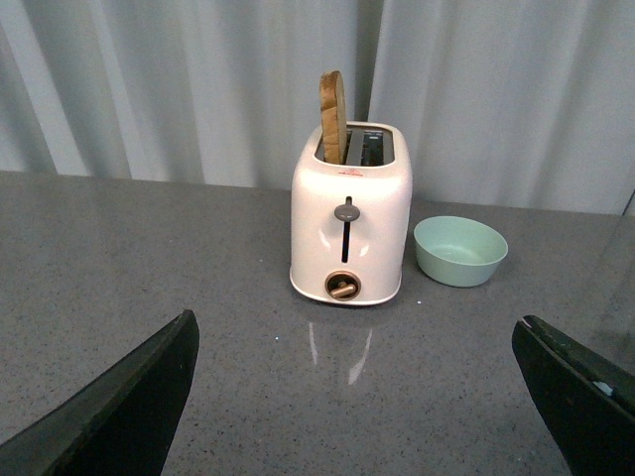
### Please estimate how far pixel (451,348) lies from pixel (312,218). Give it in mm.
approx. 200mm

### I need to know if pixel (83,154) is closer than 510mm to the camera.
no

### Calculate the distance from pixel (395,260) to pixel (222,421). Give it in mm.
approx. 230mm

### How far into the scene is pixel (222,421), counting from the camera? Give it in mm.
approx. 335mm

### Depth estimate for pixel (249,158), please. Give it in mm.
approx. 721mm

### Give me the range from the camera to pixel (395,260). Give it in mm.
approx. 426mm

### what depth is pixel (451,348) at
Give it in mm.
approx. 413mm

